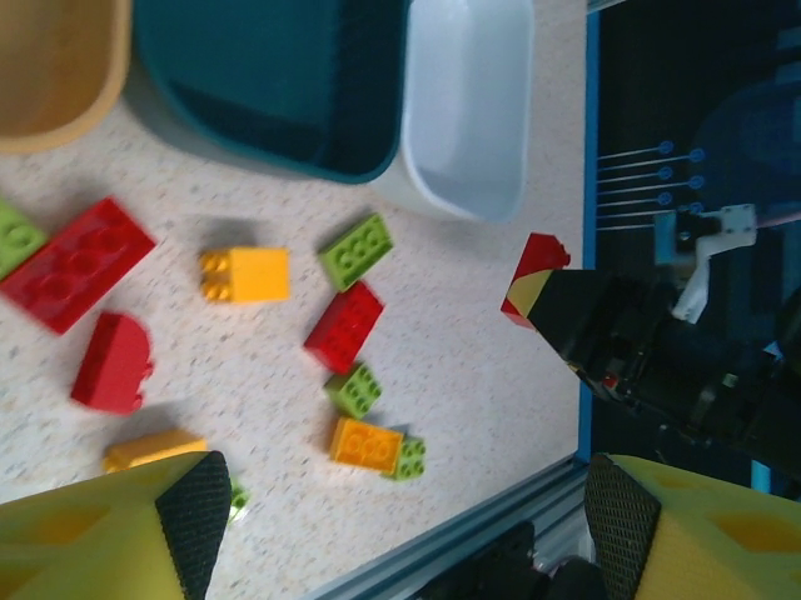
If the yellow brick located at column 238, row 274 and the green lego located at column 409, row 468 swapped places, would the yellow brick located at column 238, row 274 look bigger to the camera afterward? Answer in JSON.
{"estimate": "no"}

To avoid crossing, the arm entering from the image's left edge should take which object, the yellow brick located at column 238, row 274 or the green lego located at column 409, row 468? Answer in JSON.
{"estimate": "the yellow brick"}

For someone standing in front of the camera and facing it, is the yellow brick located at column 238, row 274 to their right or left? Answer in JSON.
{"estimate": "right"}

